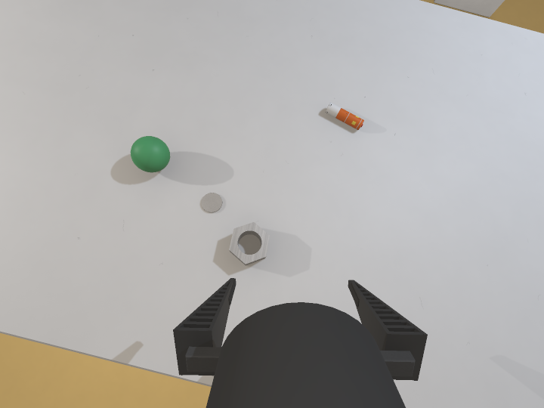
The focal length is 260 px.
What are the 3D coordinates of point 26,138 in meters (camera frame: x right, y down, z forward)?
(-0.286, -0.076, 0.300)

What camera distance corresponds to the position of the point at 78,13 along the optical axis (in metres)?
0.363

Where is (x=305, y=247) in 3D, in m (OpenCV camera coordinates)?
(0.038, 0.049, 0.289)

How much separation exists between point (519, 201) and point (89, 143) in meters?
0.540

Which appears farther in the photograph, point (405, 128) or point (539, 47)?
point (539, 47)

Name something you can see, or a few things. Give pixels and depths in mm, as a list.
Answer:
- nut (246,231): 271 mm
- coin (211,202): 294 mm
- ball (150,154): 268 mm
- battery (344,116): 334 mm

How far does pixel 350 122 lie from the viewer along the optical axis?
0.335 m

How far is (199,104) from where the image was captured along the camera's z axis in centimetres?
33.4

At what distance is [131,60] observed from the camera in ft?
1.137

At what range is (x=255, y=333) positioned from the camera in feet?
0.313

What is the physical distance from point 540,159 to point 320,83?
32.1cm

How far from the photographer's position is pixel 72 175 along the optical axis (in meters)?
0.291

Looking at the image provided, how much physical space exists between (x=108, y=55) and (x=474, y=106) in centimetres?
51.9

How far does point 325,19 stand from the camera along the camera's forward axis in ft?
1.318

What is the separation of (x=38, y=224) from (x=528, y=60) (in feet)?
2.361

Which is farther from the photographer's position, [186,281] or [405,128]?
[405,128]

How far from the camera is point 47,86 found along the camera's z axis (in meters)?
0.323

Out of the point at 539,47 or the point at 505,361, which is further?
the point at 539,47
